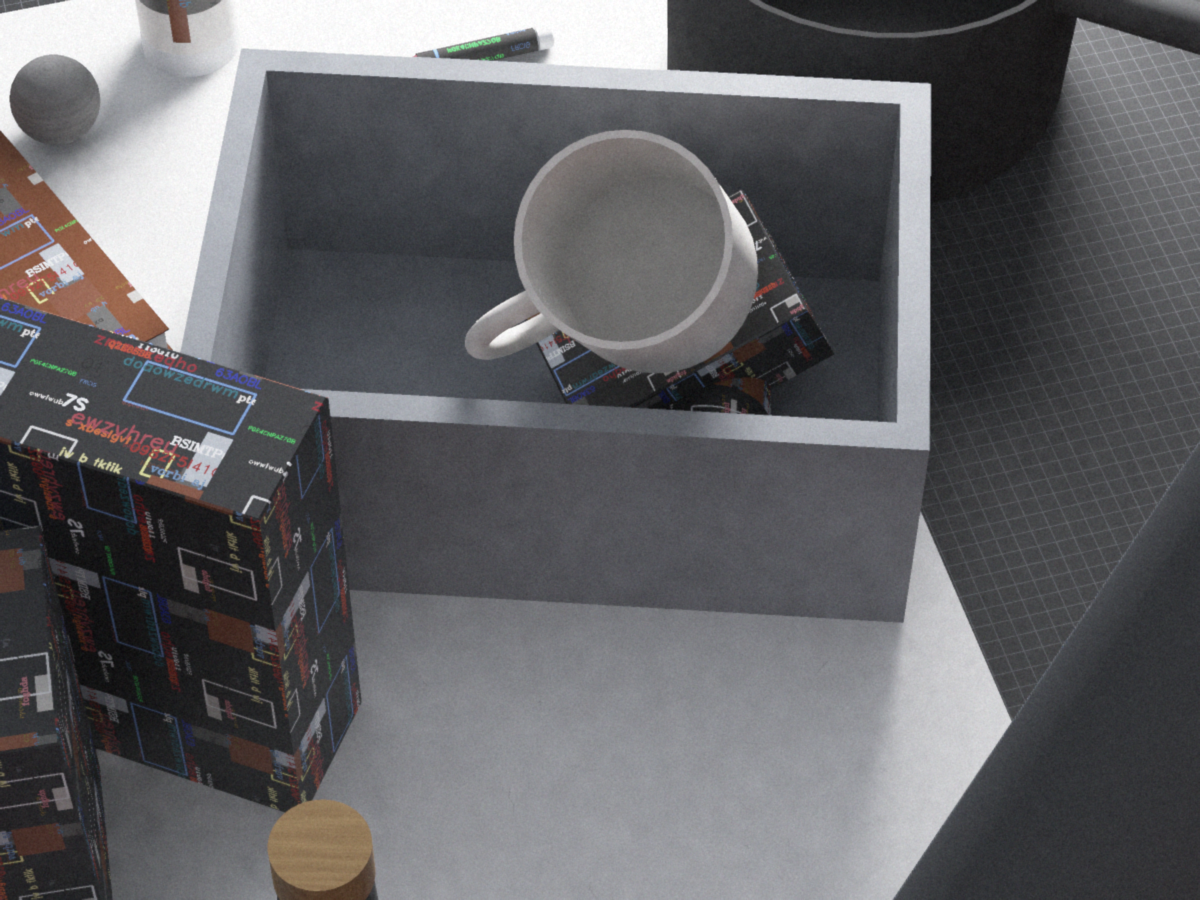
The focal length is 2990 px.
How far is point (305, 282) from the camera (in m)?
1.38
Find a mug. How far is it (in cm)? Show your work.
Pixel: (626, 257)
Opposite edges: (607, 360), (625, 130)
Apparent span = √((625 − 607)² + (360 − 130)²) = 231 px
Real span ≈ 9.0 cm
Distance from the camera = focal length × real span ÷ apparent span = 2990 × 9.0 ÷ 231 = 116.5 cm
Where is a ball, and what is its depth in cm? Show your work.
Pixel: (54, 99)
Opposite edges: (55, 54), (55, 144)
Apparent span = 144 − 54 = 90 px
Real span ≈ 4.2 cm
Distance from the camera = focal length × real span ÷ apparent span = 2990 × 4.2 ÷ 90 = 139.5 cm
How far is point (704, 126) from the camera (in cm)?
130.5
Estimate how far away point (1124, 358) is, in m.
1.36
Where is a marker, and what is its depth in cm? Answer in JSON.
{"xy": [497, 45], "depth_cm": 145.9}
